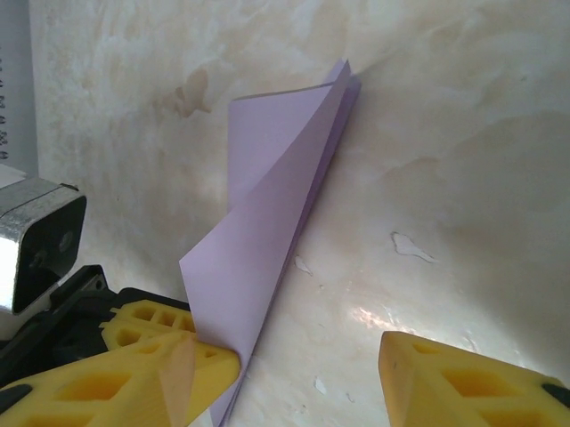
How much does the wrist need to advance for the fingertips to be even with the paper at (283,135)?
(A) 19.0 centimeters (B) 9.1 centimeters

(B) 9.1 centimeters

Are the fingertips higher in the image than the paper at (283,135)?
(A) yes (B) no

(B) no

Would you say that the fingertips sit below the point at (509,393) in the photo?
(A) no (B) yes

(A) no

